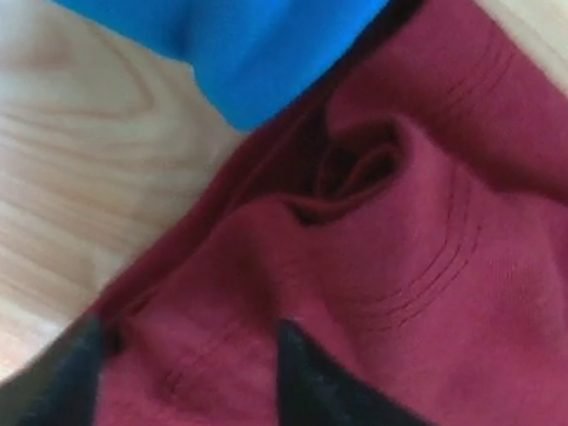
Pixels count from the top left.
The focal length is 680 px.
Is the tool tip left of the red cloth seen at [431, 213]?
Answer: yes
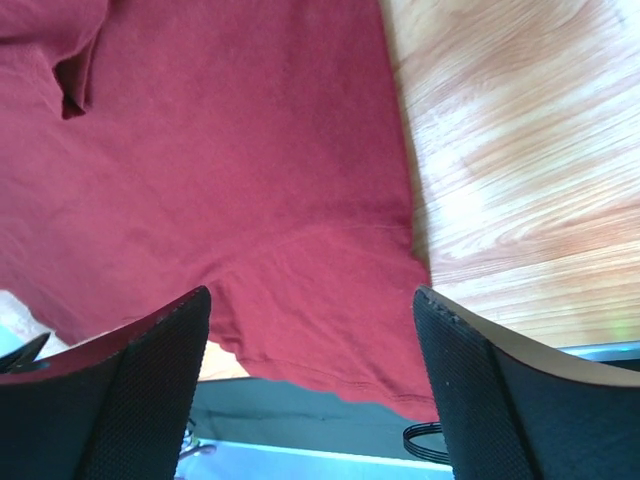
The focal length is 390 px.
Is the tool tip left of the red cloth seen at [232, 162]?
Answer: no
